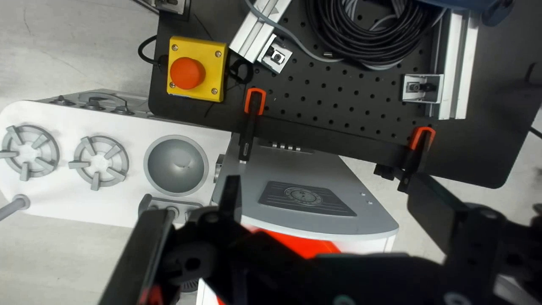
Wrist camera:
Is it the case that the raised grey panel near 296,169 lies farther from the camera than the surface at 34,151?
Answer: no
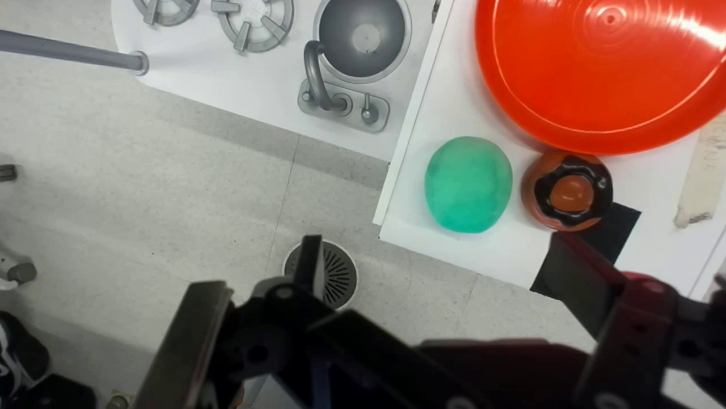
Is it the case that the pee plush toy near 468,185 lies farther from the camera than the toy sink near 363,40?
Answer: no
